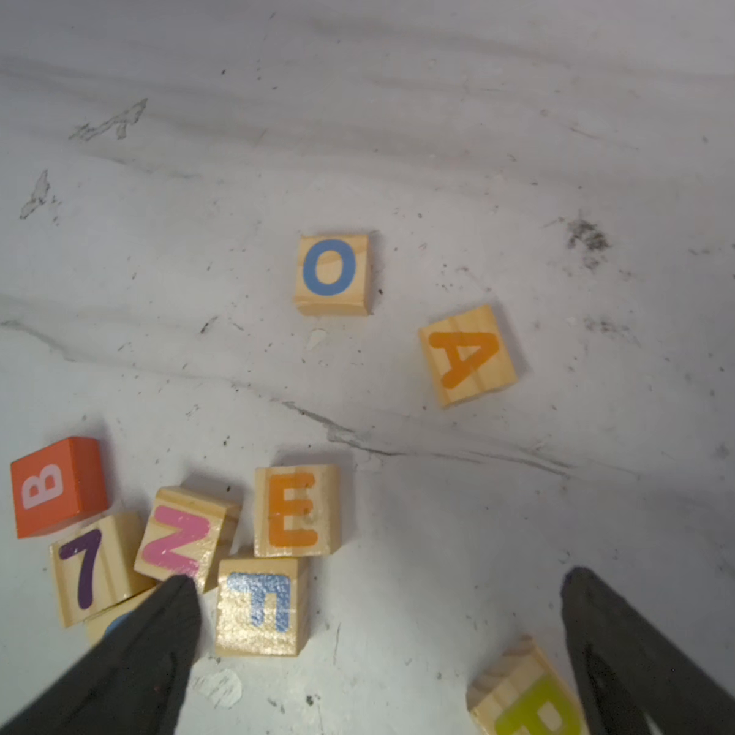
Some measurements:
To line the gripper up with the block seen at <468, 356>, it should move 3 cm right and 2 cm up.
The approach-axis offset between the TCP and the block seen at <468, 356> is 8 cm.
